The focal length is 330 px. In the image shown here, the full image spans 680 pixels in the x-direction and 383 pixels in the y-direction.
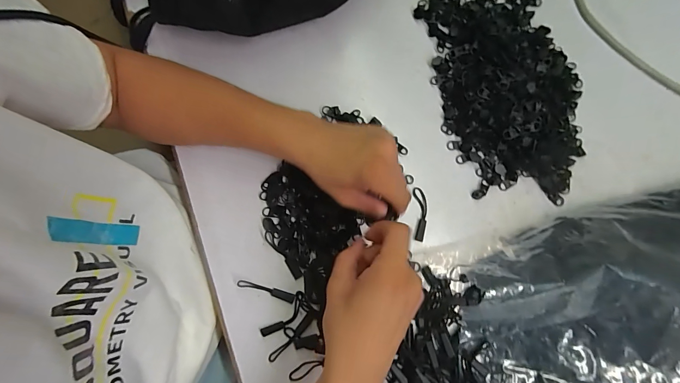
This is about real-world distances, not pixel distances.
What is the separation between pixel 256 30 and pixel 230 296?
27.9 centimetres

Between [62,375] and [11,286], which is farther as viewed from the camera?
[62,375]

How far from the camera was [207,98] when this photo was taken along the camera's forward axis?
30.5cm

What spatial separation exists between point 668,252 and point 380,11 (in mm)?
371

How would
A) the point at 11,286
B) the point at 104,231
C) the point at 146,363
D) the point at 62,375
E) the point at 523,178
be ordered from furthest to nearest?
the point at 523,178 > the point at 146,363 > the point at 104,231 > the point at 62,375 > the point at 11,286

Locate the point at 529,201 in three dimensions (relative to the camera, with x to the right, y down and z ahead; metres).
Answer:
(0.208, 0.011, 0.368)

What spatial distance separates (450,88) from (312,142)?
0.634ft

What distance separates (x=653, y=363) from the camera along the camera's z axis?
0.301 meters

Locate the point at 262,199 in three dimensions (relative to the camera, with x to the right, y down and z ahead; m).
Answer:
(-0.083, 0.009, 0.362)

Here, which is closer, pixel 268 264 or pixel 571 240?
pixel 571 240

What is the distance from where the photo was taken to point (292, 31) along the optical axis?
39.5 centimetres

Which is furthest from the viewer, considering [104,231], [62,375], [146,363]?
[146,363]

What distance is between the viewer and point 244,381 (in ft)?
1.085

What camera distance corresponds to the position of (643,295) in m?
0.280

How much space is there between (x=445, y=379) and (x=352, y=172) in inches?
8.97

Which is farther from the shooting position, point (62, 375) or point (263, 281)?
point (263, 281)

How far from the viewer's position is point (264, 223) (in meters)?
0.357

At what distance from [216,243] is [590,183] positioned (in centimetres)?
41.3

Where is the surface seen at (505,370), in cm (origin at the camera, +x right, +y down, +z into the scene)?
(16.2, 17.6, 32.9)

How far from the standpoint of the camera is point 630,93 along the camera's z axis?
39.3 cm

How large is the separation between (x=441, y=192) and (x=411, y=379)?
0.192 meters

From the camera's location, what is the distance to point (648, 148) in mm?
380

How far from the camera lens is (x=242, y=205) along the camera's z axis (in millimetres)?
362
